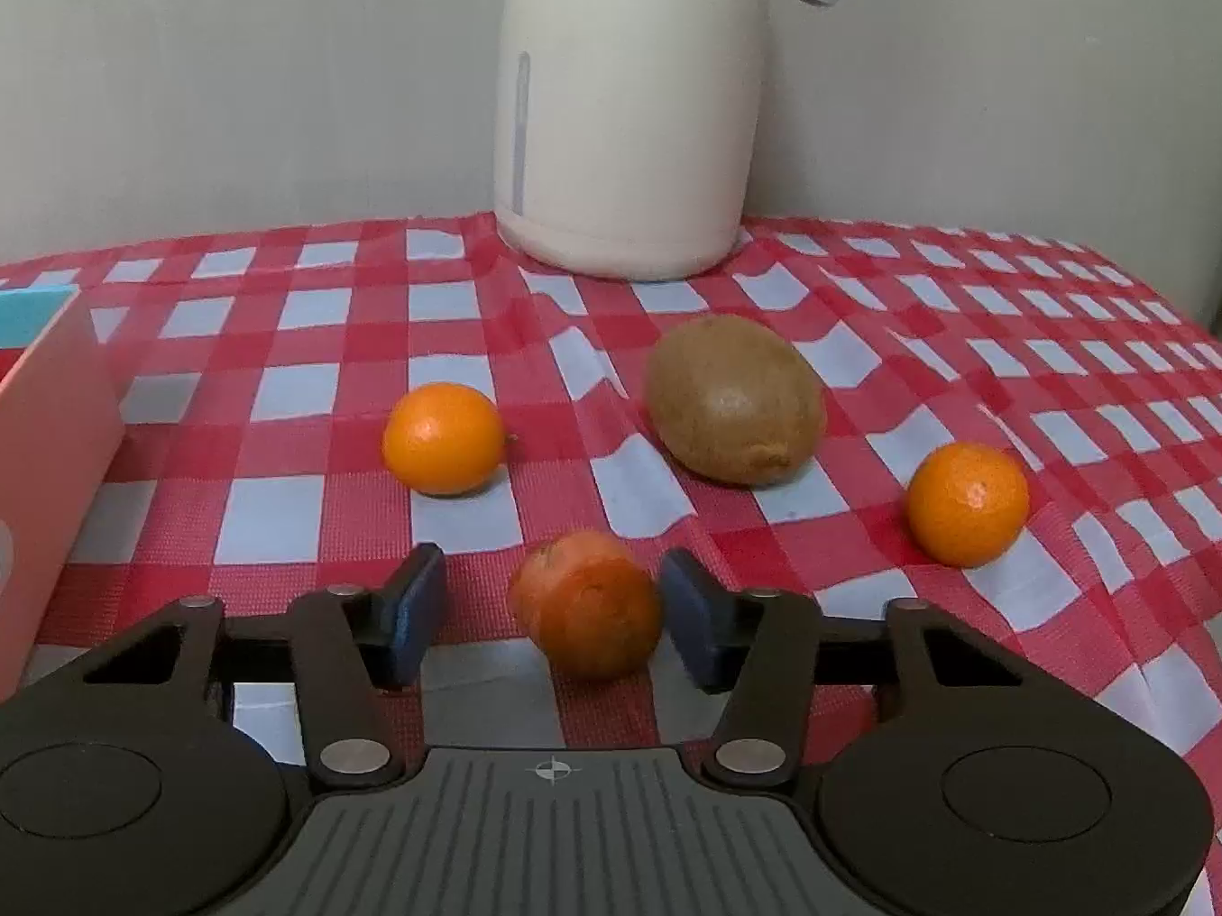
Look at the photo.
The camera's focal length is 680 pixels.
1. To line the small orange fruit at (967, 502) up horizontally with the kiwi in the image, which way should it not slide, left or right?
[A] right [B] left
A
2. One person says the small orange fruit at (967, 502) is left of the kiwi in the camera view; another says right. Which word did the mistaken person use: left or right?
[A] left [B] right
A
3. Which direction of camera yaw, left or right, would bring the cardboard box at (35, 425) closer to the middle of the image?
[A] left [B] right
A
4. If the photo were rotated a quarter turn counterclockwise, would the cardboard box at (35, 425) end up nearer the bottom or top?
[A] top [B] bottom
B
